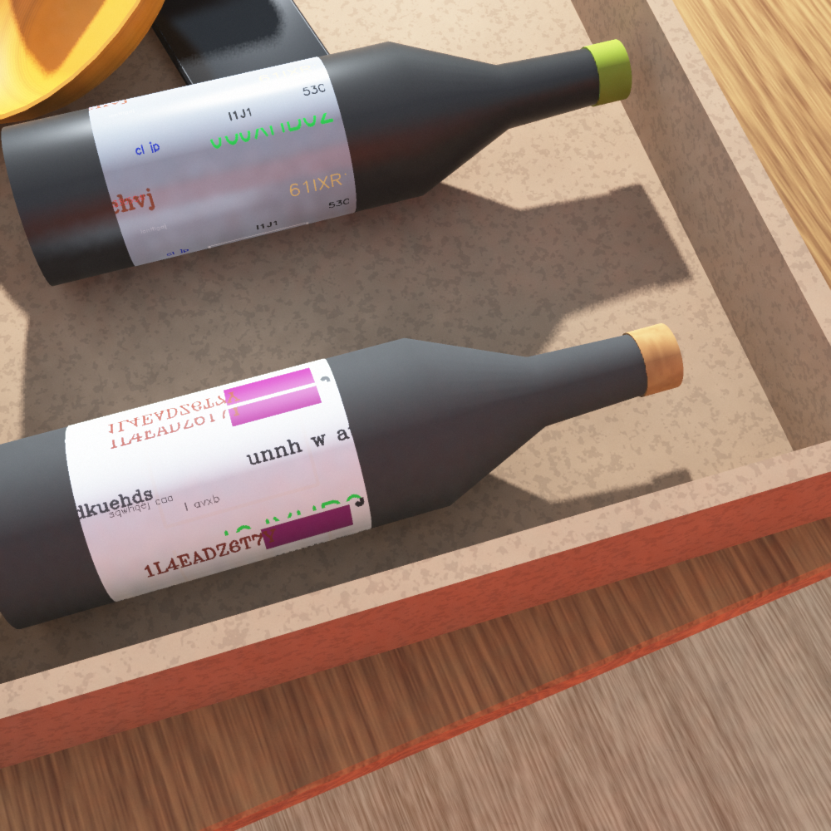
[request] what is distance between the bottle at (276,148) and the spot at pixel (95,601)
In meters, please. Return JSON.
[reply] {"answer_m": 0.215}
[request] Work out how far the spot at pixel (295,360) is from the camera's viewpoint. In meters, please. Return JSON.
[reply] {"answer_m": 0.542}
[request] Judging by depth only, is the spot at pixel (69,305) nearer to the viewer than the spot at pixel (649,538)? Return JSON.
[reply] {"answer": false}
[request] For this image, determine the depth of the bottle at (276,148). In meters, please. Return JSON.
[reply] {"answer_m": 0.507}
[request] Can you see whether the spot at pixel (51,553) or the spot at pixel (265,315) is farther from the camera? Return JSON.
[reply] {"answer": "spot at pixel (265,315)"}
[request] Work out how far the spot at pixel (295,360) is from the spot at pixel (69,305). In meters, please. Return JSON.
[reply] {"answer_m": 0.118}
